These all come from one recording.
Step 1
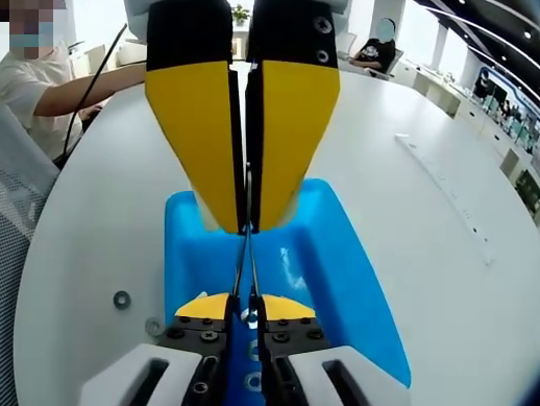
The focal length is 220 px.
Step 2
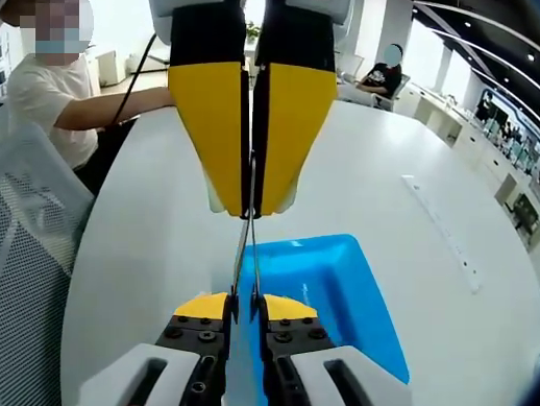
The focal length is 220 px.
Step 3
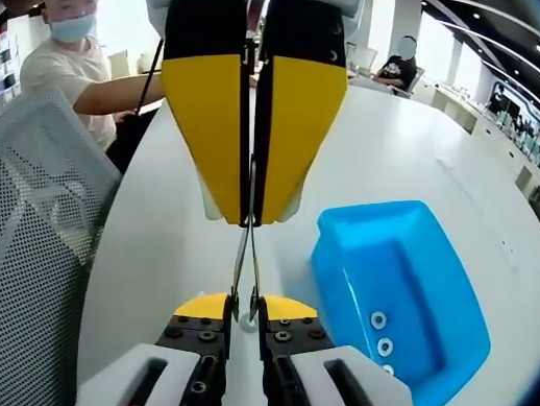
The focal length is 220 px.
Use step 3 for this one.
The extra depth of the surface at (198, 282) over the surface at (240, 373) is 4.5 cm.
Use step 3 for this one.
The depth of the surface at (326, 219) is 14.9 cm.
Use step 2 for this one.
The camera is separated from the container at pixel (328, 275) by 22.9 cm.
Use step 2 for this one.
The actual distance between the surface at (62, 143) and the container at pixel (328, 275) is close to 77.9 cm.
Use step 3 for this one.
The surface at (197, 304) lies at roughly 8.6 cm from the camera.
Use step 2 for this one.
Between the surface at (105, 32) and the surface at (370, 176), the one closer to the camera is the surface at (370, 176).
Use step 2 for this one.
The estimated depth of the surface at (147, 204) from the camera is 26.2 cm.
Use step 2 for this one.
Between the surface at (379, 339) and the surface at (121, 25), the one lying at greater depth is the surface at (121, 25).
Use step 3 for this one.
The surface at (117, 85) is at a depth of 36.0 cm.
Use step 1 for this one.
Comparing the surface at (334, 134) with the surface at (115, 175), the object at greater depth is the surface at (334, 134).
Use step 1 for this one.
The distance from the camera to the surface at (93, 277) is 13.5 cm.
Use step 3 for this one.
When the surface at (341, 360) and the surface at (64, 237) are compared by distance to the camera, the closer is the surface at (341, 360).
